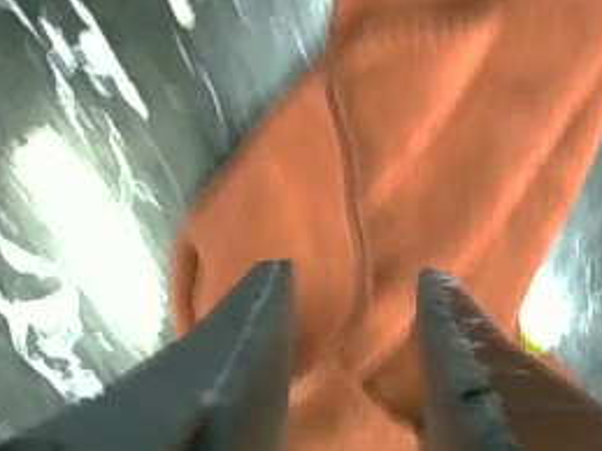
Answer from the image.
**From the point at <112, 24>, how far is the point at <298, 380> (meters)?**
~0.128 m

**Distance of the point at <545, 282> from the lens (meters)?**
Roughly 0.326 m.

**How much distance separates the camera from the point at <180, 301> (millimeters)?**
Estimated at 299 mm.

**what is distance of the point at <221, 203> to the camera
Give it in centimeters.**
About 28.9 cm.

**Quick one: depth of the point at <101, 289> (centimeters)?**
Roughly 31.4 cm.

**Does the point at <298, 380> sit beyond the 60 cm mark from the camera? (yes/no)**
no

